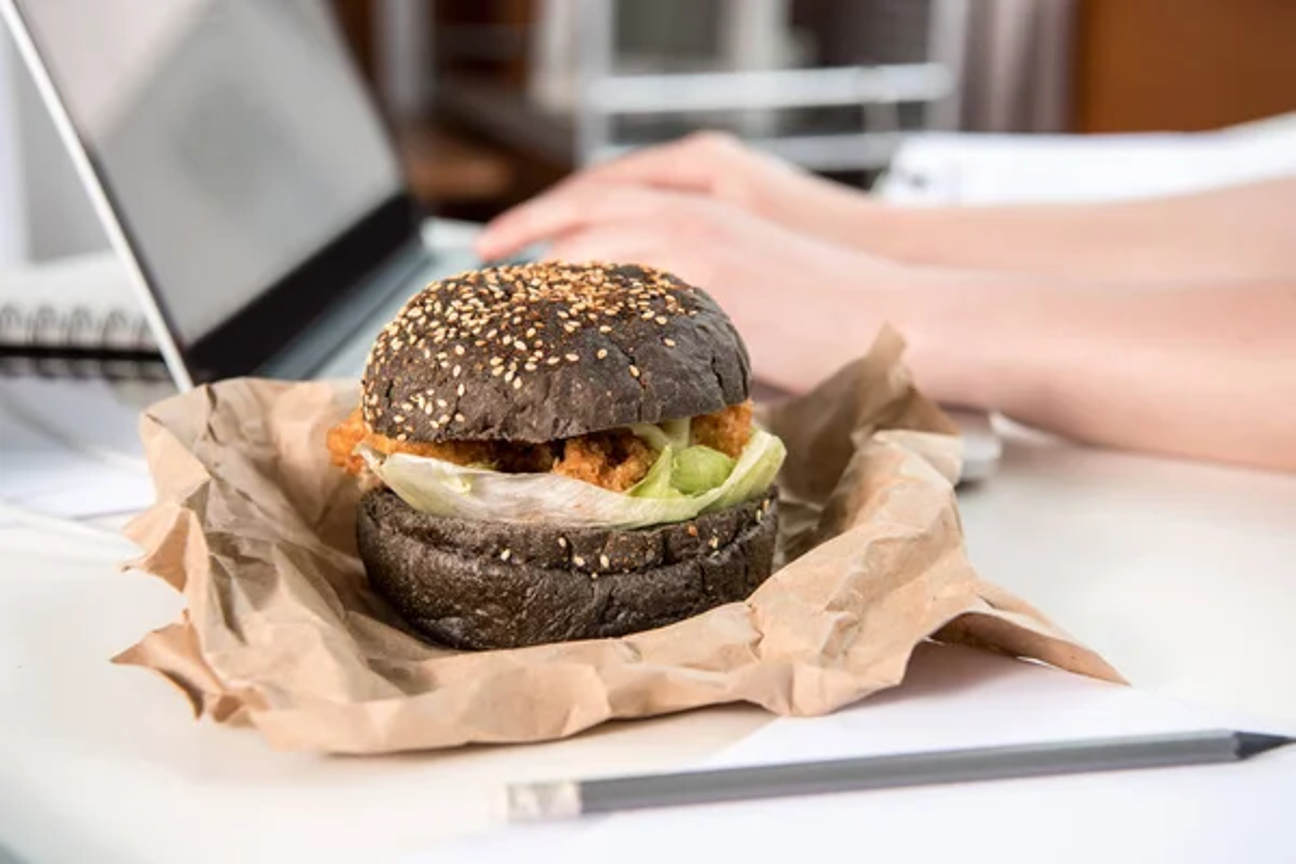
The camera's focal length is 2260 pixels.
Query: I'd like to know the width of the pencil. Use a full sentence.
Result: The span of the pencil from edge to edge is 0.6 cm.
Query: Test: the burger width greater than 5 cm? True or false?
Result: true
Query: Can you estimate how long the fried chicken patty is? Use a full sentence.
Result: The longest side of the fried chicken patty is approximately 11.3 cm.
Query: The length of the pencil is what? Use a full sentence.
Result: A ruler laid along the pencil would read about 18.1 cm.
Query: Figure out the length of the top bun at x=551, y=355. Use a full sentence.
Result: Along its longest axis, the top bun at x=551, y=355 measures 10.1 cm.
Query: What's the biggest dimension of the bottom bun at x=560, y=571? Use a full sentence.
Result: The span of the bottom bun at x=560, y=571 along its longest direction is 10.6 cm.
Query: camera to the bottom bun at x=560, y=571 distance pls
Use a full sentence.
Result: The distance between the camera and the bottom bun at x=560, y=571 comes out to 59.4 cm.
